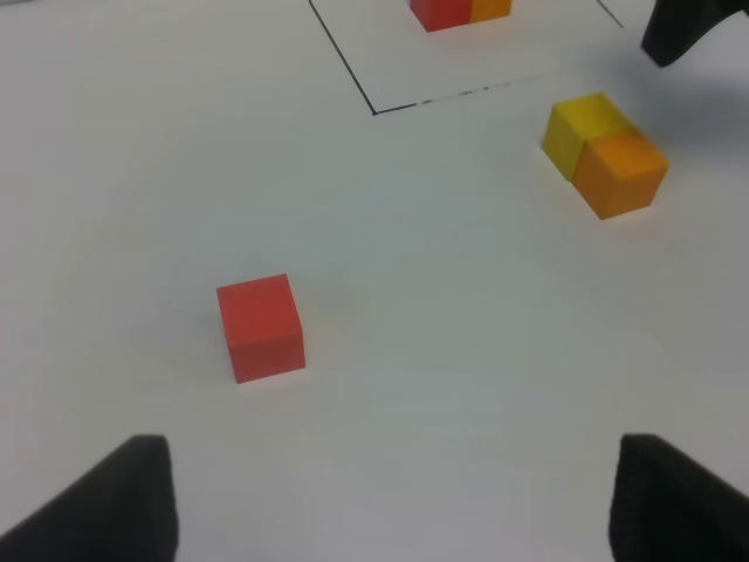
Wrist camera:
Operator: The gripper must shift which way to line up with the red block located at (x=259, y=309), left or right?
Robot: left
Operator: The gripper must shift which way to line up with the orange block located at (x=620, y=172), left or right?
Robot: right
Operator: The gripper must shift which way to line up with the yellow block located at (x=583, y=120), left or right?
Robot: right
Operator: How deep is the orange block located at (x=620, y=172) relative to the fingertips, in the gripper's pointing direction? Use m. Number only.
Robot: 0.344
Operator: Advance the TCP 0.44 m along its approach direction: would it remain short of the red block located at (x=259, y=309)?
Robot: Nope
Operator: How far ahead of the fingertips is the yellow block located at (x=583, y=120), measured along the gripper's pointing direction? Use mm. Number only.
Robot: 386
